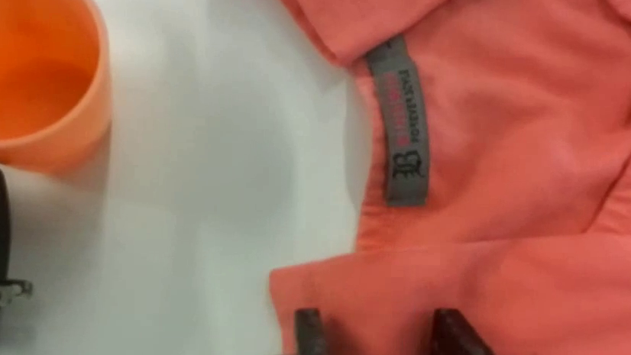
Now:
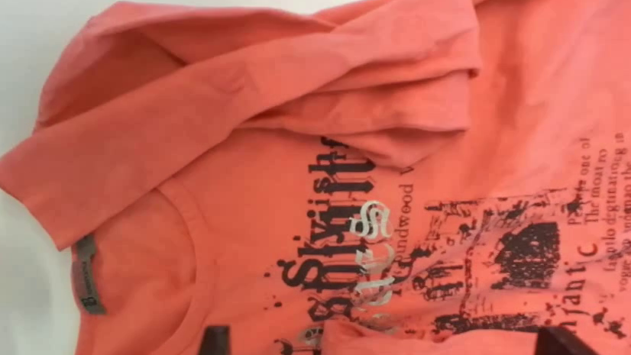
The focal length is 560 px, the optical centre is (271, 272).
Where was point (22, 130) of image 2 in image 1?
out of view
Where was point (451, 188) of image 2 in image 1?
out of view
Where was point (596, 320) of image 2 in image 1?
out of view
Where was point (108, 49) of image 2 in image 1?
out of view
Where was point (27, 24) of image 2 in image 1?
out of view
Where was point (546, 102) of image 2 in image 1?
out of view
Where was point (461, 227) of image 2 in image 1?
out of view
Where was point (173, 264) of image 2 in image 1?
[579, 88]
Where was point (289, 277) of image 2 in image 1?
out of view
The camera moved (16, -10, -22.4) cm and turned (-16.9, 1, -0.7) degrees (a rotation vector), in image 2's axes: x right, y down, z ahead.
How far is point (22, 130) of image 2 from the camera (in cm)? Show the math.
Match in image 1: out of view, so can't triangulate
Estimated depth ≈ 36.7 cm
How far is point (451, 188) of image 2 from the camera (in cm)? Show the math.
Match in image 1: out of view, so can't triangulate
Estimated depth ≈ 34.1 cm
